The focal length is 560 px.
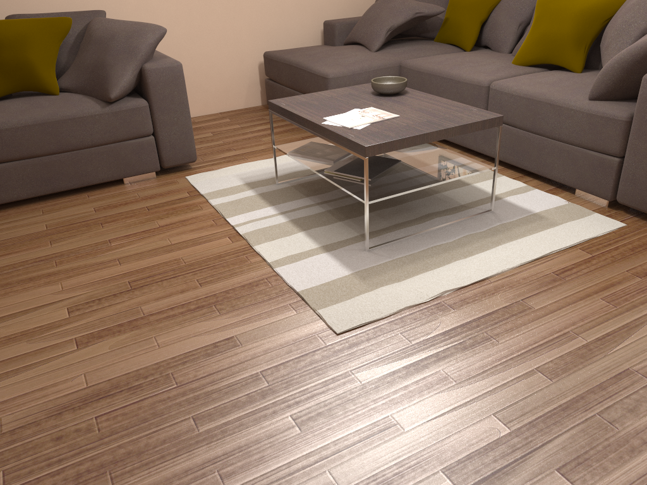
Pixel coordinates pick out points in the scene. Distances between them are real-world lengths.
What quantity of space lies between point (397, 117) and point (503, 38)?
2.11 metres

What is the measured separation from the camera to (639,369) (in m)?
1.99

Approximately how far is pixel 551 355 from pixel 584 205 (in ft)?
4.77

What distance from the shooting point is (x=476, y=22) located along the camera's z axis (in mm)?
4666

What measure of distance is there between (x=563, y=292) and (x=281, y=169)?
7.01 ft

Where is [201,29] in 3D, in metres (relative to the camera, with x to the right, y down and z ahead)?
(-1.10, -1.92, 5.06)

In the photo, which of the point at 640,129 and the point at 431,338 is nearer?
the point at 431,338

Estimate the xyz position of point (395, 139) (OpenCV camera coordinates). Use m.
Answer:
(0.34, -0.48, 2.65)

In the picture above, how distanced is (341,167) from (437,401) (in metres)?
1.58

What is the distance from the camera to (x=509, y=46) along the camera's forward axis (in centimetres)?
448

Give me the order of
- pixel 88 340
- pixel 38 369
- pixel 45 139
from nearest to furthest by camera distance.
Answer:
pixel 38 369
pixel 88 340
pixel 45 139

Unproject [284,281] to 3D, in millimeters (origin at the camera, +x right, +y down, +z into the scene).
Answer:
(-185, 185, 2628)

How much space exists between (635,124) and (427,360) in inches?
70.3

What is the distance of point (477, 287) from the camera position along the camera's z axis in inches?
98.8

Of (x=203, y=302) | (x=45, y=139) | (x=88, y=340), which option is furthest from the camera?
(x=45, y=139)

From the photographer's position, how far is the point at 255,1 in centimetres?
520

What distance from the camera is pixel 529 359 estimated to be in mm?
2067

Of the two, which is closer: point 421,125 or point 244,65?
point 421,125

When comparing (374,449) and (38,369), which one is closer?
(374,449)

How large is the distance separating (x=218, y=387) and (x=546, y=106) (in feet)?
8.26

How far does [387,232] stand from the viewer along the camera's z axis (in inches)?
118

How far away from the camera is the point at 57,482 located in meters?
1.68

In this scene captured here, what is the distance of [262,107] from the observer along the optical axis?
218 inches
